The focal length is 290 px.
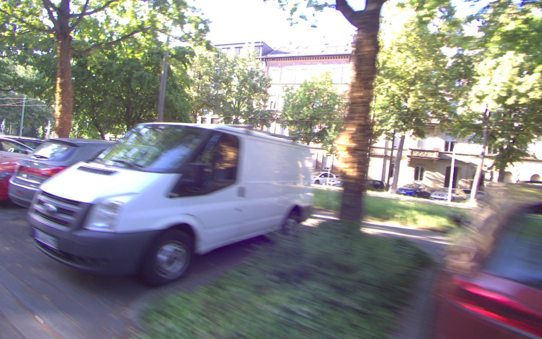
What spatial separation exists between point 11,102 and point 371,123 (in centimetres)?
6565

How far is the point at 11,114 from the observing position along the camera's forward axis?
51.8 metres

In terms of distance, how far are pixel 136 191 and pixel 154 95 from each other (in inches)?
658

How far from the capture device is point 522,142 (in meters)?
25.5

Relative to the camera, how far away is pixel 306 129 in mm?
29756

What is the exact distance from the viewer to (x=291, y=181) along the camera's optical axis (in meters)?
5.62

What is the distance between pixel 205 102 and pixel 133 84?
14628mm

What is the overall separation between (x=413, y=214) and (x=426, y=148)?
31.2 metres

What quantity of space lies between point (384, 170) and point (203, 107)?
2347 cm

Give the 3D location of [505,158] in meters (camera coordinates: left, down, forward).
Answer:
(-20.55, -0.92, 25.80)

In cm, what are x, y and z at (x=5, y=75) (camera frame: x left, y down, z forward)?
(1657, -564, 1854)

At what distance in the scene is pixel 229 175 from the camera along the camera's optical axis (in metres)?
4.40

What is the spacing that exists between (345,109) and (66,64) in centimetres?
964

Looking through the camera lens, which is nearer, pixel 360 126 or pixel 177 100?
pixel 360 126

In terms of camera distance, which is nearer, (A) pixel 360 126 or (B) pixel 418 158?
(A) pixel 360 126

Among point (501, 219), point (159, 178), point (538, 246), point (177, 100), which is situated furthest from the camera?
point (177, 100)

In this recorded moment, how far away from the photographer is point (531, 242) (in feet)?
4.95

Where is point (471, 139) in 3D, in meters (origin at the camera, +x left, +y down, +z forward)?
(-19.49, -2.77, 28.58)

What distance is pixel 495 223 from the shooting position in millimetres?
1810

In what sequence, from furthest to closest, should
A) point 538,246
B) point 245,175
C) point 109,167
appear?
point 245,175 > point 109,167 > point 538,246

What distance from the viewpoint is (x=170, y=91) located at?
1758 cm

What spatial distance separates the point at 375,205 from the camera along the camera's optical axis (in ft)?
34.7

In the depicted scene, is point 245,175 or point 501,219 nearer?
point 501,219
